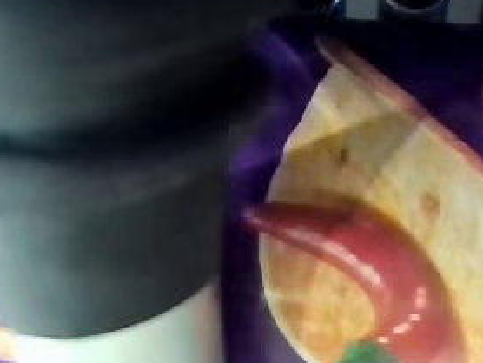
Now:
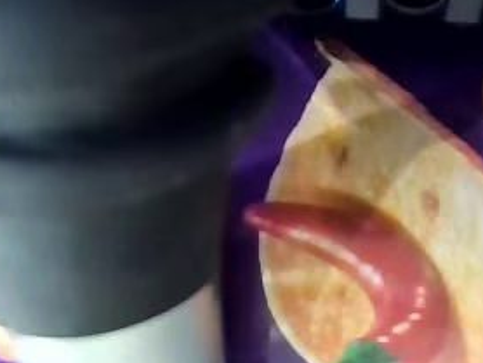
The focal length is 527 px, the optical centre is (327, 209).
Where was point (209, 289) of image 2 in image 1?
on the gripper
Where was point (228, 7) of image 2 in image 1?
on the gripper
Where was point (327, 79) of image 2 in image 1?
moved
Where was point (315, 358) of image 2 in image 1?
moved
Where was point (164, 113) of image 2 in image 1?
on the gripper
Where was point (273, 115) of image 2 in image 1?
on the gripper
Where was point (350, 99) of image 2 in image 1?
moved
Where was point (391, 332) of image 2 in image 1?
moved
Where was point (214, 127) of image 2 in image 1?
on the gripper
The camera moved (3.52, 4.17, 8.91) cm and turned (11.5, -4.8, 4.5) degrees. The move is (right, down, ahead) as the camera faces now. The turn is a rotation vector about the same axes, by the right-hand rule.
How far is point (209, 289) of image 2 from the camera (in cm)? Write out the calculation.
In image 1: it moves with the camera, so can't triangulate
Estimated depth: about 6.8 cm
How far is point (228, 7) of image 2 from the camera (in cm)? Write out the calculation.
In image 1: it moves with the camera, so can't triangulate
Estimated depth: about 5.0 cm
